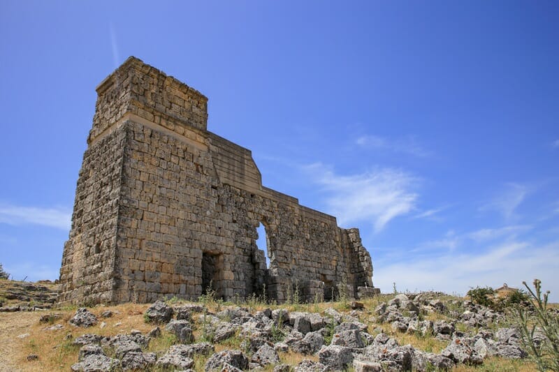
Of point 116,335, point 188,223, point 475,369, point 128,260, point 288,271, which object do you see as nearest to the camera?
point 475,369

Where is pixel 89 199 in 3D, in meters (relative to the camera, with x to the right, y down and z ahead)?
(-5.23, 0.39, 11.23)

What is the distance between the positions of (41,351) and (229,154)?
9105mm

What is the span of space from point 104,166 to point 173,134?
7.03 feet

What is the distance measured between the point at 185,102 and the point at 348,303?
7.72 metres

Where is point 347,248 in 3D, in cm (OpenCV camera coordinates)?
(358, 330, 2136)

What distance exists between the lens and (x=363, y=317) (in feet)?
29.0

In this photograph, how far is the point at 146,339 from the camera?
6.35 m

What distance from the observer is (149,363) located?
5355 mm

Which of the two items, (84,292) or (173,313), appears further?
(84,292)

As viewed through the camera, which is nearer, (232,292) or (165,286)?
(165,286)

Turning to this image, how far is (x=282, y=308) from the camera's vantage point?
9016mm

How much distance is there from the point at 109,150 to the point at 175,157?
180cm

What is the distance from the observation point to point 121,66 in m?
11.6

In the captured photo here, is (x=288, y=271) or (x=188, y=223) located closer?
(x=188, y=223)

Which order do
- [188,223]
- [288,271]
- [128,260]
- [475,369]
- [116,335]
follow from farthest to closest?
[288,271], [188,223], [128,260], [116,335], [475,369]

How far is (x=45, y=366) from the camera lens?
5.86 m

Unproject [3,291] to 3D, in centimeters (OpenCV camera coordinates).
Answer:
(-901, 345, 1330)

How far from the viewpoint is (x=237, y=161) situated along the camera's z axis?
1486 cm

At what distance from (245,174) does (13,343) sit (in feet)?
30.8

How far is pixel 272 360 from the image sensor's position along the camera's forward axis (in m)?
5.42

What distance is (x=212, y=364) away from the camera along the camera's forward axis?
512 centimetres

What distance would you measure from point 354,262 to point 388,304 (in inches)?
464
